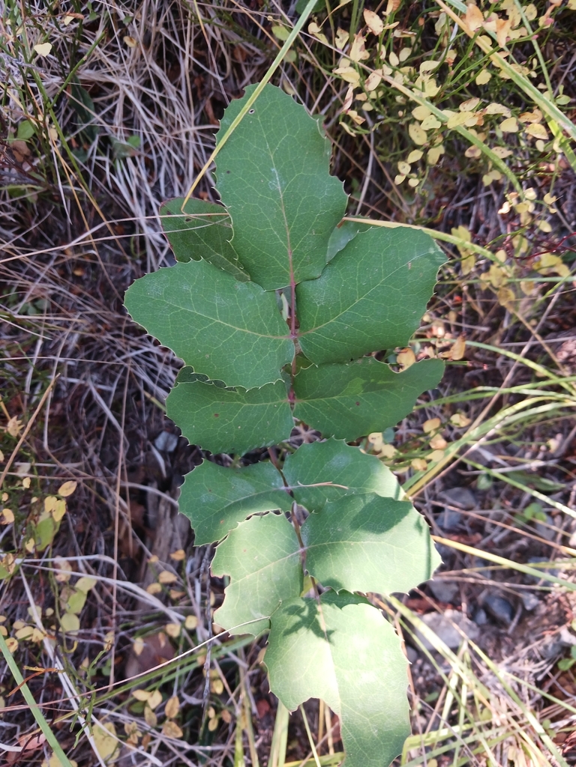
So how far away from us is the small rock seen at [448, 628] in this picture in mm? Just the number.
=> 256
what is distance of pixel [176, 649] to the camera
In mm, please. Just the number.
=> 243
What is the true 3D distance from pixel [454, 168] to the small rock seen at [448, 628] in mm? Just the number.
=> 166
Next: pixel [454, 168] or pixel [190, 308], which is closer to the camera?
=> pixel [190, 308]
